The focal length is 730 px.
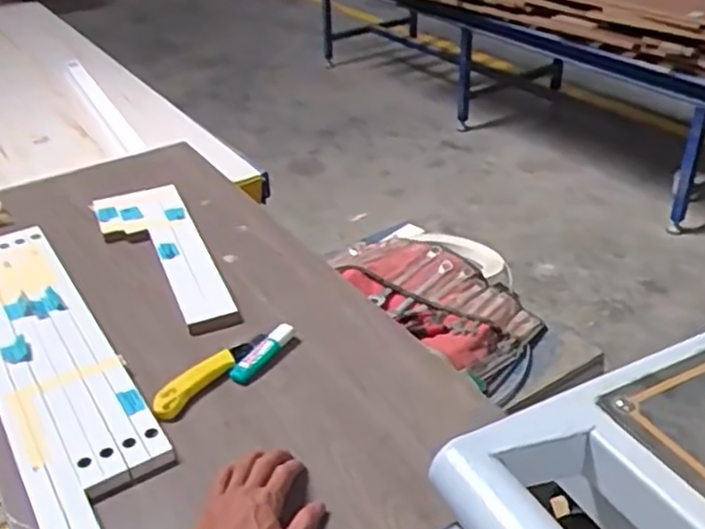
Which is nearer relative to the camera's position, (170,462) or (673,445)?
(673,445)

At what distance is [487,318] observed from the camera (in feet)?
4.38

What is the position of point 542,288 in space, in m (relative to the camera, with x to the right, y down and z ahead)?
(0.700, 0.088, 2.706)

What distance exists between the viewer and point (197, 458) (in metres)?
0.78

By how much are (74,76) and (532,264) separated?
68.19 inches

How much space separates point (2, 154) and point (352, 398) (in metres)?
1.60

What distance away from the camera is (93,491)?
72.0cm

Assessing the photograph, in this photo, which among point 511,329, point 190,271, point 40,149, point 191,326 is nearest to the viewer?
point 191,326

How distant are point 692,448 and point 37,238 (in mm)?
986

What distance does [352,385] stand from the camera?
0.84 m

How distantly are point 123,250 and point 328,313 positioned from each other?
1.126 feet

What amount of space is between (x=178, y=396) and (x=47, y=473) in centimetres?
15.6

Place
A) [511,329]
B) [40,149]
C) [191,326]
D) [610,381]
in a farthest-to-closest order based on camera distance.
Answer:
[40,149] → [511,329] → [191,326] → [610,381]

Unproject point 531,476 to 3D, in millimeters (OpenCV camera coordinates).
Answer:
(86, 102, 353)

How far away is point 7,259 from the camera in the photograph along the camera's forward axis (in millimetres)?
1065

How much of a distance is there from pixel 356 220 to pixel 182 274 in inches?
77.77

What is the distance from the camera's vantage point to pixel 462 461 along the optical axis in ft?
1.10

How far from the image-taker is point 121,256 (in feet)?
3.59

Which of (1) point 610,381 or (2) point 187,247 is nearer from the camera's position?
(1) point 610,381

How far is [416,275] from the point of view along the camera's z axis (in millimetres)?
1403

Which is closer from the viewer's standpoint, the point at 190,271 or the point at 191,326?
the point at 191,326

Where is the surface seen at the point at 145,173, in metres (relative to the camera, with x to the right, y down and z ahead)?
(-0.353, -0.155, 1.254)

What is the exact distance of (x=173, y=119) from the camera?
226.5 cm
